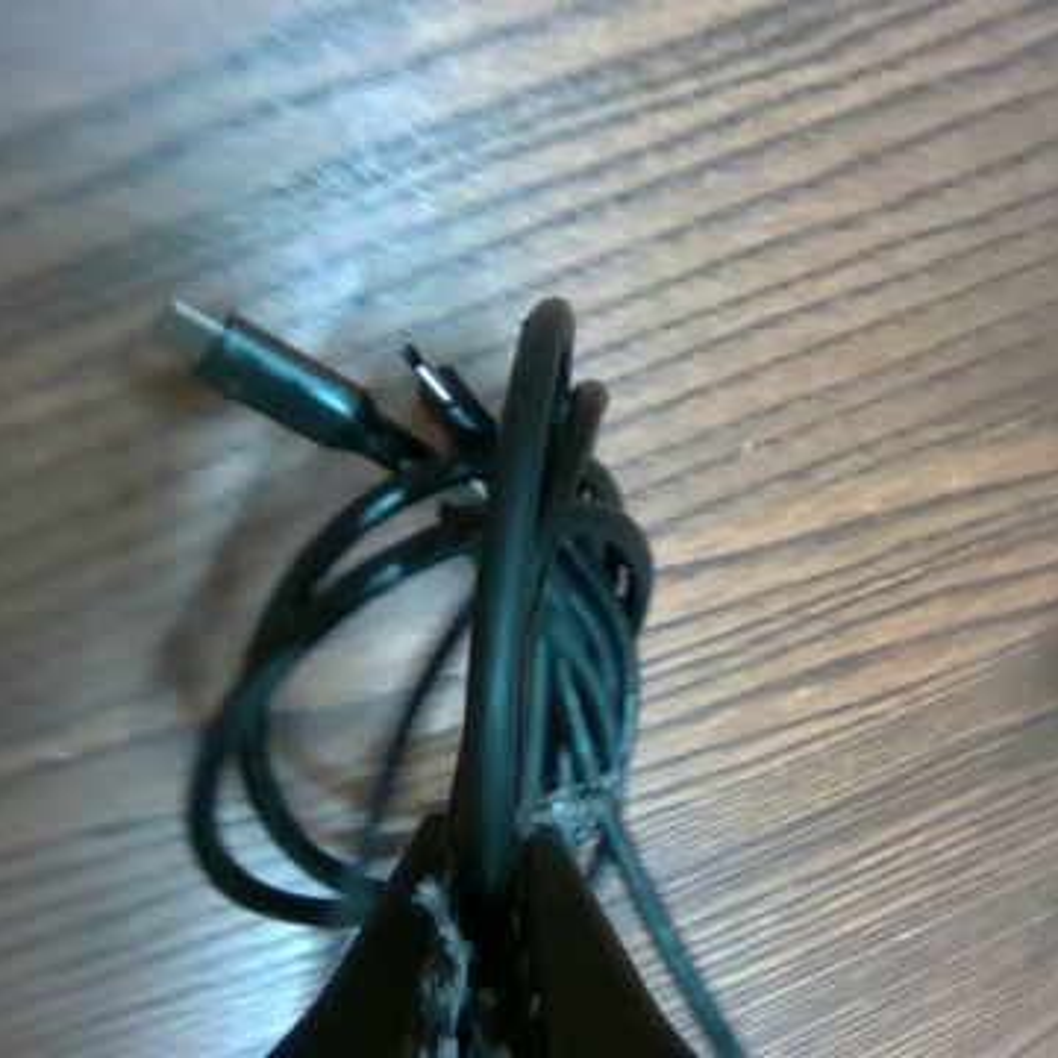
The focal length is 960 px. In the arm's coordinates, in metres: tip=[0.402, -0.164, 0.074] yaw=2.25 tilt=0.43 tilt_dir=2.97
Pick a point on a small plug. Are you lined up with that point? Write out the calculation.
Small plug: pixel (233, 354)
Where the gripper would land: (356, 644)
Offset right in the picture ≈ -0.019 m
Offset up in the picture ≈ 0.050 m
Picture right, in the arm's axes = (cos(yaw), sin(yaw)) = (cos(2.25), sin(2.25)) = (-0.628, 0.778)
Picture up, in the arm's axes = (-sin(yaw), cos(yaw)) = (-0.778, -0.628)
Move = offset right * picture right + offset up * picture up = -0.019 * (-0.628, 0.778) + 0.050 * (-0.778, -0.628) = (-0.027, -0.046) m
Goal = tip + move = (0.402, -0.164) + (-0.027, -0.046) = (0.375, -0.210) m
Distance to move = sqrt((-0.027)^2 + (-0.046)^2) = 0.053 m
Lined up (within 0.02 m)? 0.053 >= 0.02, so no
